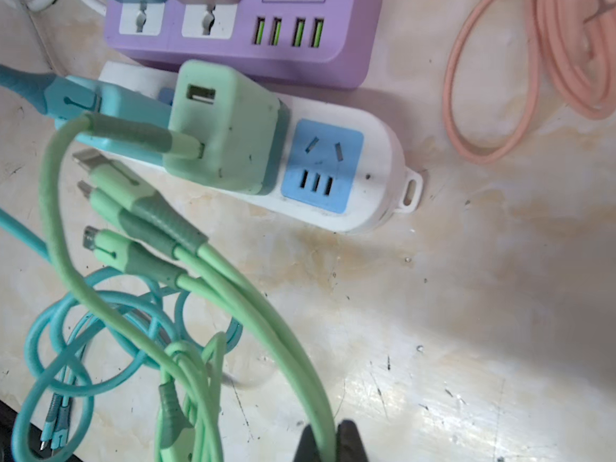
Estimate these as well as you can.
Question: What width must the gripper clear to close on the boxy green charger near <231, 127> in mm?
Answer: 40 millimeters

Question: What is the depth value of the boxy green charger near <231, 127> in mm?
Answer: 130 millimeters

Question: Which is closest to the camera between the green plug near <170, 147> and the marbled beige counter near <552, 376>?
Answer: The green plug

